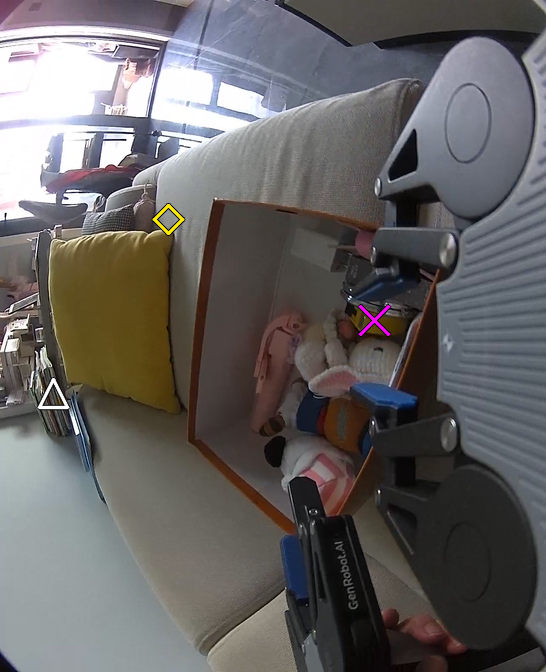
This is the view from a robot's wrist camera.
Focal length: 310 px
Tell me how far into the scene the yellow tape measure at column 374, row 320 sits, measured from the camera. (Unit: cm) 25.8 cm
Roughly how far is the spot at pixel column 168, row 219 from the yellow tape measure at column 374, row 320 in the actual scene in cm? 58.8 cm
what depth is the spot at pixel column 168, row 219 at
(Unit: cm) 65.8 cm
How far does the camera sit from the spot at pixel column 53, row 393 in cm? 91.1 cm
